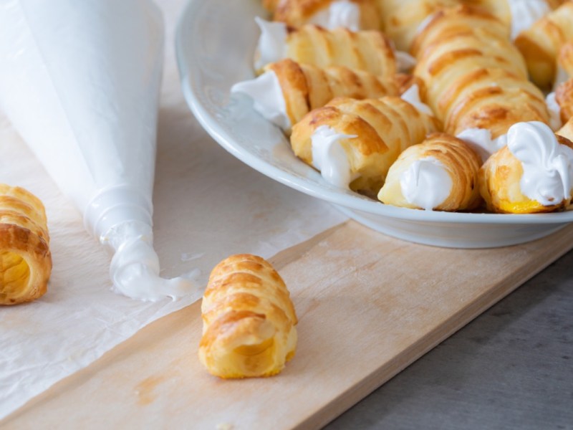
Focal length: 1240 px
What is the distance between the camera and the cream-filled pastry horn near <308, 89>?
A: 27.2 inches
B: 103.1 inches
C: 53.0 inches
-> A
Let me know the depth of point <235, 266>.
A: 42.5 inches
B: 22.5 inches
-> B
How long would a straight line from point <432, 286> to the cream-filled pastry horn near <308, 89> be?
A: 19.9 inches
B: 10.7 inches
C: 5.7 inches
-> C
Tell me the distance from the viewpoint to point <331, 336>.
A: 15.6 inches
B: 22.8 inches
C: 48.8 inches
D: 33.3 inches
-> B
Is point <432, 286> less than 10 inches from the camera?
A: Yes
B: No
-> B
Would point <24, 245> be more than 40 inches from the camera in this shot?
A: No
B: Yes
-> A
